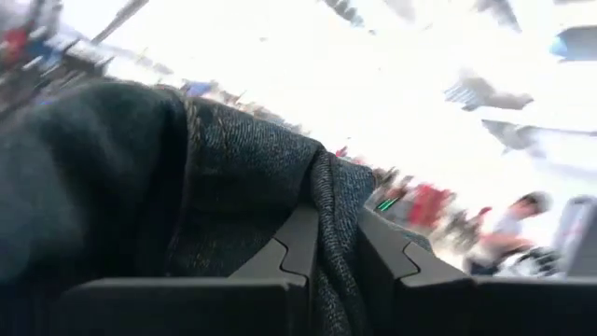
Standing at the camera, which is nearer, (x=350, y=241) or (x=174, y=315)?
(x=174, y=315)

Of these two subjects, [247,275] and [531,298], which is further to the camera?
[247,275]

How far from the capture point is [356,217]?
0.285 ft

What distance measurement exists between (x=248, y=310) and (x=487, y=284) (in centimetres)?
2.8

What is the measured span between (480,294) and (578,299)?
0.011m

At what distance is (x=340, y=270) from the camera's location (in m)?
0.078

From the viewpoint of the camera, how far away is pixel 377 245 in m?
0.071

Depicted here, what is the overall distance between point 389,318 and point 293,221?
0.035m

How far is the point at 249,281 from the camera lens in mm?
35

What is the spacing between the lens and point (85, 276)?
105 mm

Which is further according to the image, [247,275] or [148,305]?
[247,275]

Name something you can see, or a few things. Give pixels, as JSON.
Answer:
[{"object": "dark garment", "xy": [328, 210]}]

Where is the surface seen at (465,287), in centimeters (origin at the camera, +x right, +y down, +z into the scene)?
(2.1, 1.5, 3.8)

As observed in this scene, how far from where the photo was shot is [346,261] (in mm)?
83

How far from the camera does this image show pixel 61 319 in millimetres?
36

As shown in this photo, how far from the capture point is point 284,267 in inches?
2.43

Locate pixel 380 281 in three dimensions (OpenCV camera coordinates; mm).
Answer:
(18, 24, 65)
